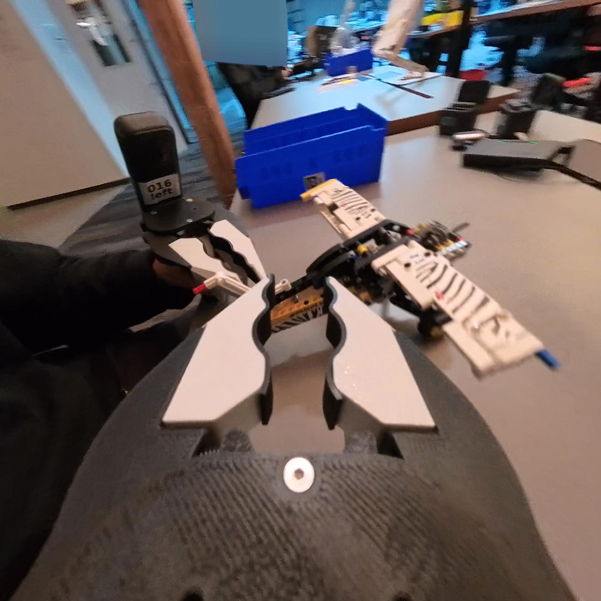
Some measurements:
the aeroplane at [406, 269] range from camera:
0.168 metres
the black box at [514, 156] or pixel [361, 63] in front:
the black box at [514, 156]
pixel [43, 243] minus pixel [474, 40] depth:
-0.948 metres
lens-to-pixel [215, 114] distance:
1.618 metres
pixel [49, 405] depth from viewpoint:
0.269 metres
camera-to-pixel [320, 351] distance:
0.263 metres
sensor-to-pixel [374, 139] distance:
0.448 metres
